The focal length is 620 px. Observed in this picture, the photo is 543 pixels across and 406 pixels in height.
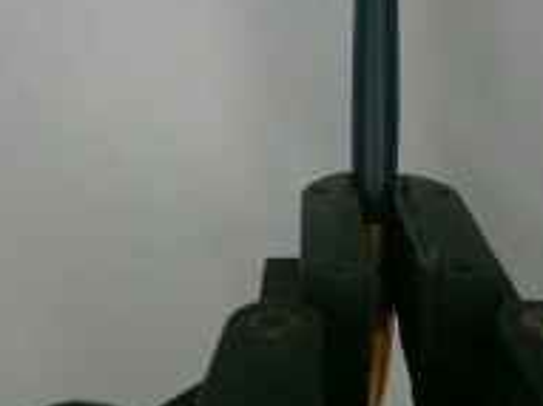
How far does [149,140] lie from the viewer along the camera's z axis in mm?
150

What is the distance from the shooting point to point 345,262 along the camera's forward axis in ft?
0.243

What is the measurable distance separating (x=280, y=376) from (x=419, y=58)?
102 millimetres

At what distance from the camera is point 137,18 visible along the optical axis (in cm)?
14.9

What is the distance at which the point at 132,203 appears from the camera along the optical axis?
0.152 meters

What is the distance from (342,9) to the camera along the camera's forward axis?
144 mm

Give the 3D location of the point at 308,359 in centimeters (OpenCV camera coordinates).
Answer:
(0.4, 1.6, 6.3)

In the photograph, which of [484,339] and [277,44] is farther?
[277,44]

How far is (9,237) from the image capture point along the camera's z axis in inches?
6.11

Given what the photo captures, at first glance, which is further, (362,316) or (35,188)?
(35,188)

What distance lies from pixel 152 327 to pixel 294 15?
0.082 meters

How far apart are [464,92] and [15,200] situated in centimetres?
11.1

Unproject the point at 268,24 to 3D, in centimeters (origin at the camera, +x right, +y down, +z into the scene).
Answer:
(0.0, -4.2, 14.6)

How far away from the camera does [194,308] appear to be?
5.95 inches

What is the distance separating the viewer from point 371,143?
0.274 ft

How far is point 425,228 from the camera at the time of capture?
0.081m

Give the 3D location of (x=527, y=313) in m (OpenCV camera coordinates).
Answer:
(0.030, 0.013, 0.071)

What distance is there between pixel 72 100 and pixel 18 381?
70 mm

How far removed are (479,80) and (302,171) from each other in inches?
1.84

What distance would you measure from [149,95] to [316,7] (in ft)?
0.148

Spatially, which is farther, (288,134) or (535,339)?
(288,134)
